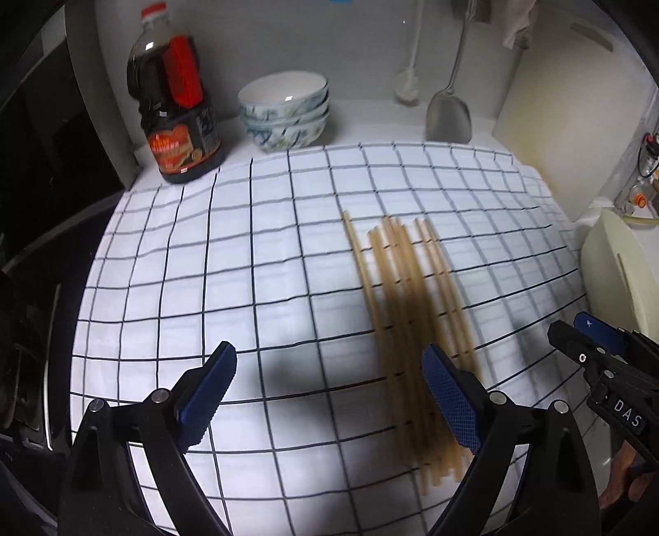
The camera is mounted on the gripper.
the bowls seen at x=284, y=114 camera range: 239 millimeters
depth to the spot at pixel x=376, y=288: 213 millimeters
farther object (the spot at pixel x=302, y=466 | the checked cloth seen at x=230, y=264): the checked cloth seen at x=230, y=264
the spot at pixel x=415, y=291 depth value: 211 millimeters
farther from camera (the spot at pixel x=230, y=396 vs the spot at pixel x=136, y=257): the spot at pixel x=136, y=257
